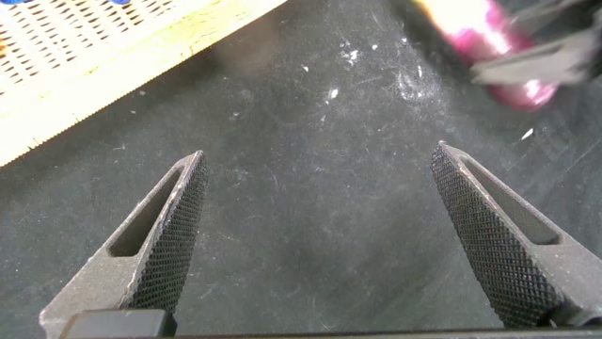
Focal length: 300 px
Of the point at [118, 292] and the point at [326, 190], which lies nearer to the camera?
point at [118, 292]
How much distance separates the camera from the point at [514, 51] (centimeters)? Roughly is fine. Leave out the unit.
23
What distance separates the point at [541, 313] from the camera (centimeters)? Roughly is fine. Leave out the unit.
7
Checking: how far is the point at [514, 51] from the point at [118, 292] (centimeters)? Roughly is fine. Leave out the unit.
29
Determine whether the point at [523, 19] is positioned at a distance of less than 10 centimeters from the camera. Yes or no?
No
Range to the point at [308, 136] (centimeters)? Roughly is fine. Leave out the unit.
28
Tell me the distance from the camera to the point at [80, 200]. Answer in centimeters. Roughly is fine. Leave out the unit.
24
